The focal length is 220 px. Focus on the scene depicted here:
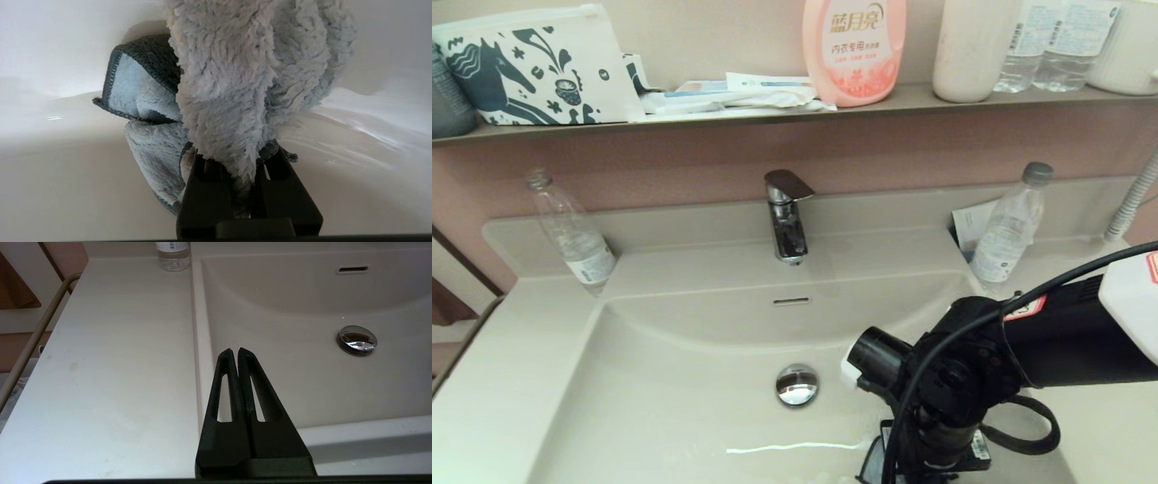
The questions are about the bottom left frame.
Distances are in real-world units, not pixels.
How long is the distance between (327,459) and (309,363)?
0.174m

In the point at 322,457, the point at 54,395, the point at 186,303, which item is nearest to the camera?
the point at 322,457

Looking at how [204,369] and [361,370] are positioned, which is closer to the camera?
[204,369]

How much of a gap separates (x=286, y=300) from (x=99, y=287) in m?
0.380

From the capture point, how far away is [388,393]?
0.324 meters

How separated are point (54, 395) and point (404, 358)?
542 millimetres

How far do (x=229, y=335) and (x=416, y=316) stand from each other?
37.2 centimetres

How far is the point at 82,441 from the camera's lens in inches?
9.93

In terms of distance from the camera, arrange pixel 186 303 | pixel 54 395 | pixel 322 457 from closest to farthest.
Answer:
1. pixel 322 457
2. pixel 54 395
3. pixel 186 303

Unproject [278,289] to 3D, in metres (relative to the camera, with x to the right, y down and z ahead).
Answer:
(0.121, -0.152, 0.430)

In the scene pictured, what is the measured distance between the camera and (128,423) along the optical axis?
0.871 ft

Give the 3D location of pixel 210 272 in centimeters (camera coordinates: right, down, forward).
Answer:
(-1.1, -17.8, 41.1)

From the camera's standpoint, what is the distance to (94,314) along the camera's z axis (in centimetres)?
39.1

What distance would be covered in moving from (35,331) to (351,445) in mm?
528

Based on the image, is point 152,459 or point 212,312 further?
point 212,312

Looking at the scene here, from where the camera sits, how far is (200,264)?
0.391m

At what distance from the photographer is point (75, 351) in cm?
33.8

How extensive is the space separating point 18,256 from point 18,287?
0.091 metres

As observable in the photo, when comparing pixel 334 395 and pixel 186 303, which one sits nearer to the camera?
pixel 334 395

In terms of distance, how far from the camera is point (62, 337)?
354 millimetres

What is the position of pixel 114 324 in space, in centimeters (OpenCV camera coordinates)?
(-17.4, -7.3, 37.6)

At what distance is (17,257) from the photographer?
514mm

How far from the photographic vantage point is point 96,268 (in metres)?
0.489
